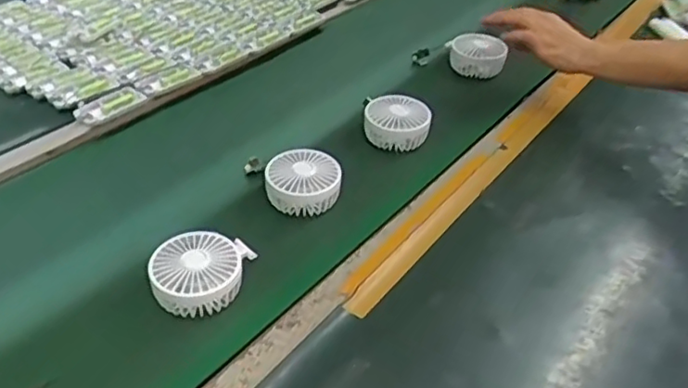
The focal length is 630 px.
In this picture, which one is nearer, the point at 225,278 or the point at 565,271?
the point at 225,278

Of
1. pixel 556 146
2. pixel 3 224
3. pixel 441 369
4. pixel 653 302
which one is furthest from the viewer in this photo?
pixel 556 146

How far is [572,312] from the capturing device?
649 mm

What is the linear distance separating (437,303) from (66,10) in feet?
3.007

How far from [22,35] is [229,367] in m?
0.778

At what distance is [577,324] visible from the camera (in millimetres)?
642

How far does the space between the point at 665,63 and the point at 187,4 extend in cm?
81.9

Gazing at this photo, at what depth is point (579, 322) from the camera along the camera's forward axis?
2.111ft

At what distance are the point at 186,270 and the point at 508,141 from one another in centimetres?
45.5

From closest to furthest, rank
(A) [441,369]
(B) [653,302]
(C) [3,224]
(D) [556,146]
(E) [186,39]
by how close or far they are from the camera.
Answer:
1. (A) [441,369]
2. (B) [653,302]
3. (C) [3,224]
4. (D) [556,146]
5. (E) [186,39]

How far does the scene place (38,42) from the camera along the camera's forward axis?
1.045 m

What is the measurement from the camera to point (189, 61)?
1.003 m

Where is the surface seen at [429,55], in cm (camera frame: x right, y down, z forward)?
(14.8, -23.9, 109.1)

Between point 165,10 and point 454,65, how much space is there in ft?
1.763

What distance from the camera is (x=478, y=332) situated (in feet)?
2.039

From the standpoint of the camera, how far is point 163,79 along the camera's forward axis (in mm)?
956

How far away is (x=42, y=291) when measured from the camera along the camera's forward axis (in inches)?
31.46

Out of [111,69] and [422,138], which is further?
[111,69]

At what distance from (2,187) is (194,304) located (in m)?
0.334

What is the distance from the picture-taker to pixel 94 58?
99.9 centimetres

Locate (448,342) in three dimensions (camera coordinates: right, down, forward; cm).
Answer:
(10.0, 14.3, 61.0)

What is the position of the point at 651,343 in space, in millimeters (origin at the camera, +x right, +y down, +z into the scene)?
(310, 151, 640)
